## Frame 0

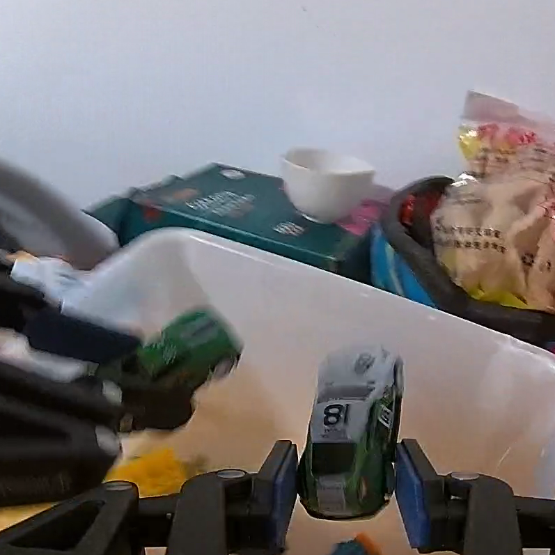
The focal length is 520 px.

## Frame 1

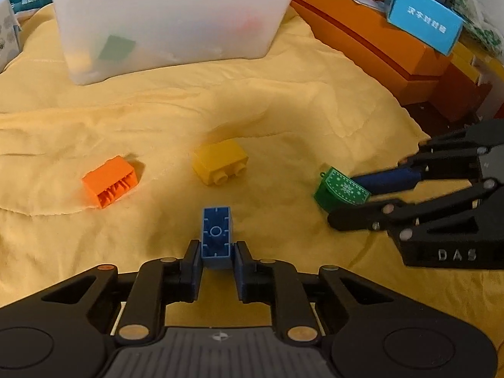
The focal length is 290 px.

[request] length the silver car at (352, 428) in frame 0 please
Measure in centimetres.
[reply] Lengthwise, the silver car at (352, 428) in frame 0 comes in at around 4.9 cm.
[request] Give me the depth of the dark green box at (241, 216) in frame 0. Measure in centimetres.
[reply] The distance between the lens and the dark green box at (241, 216) in frame 0 is 52.0 cm.
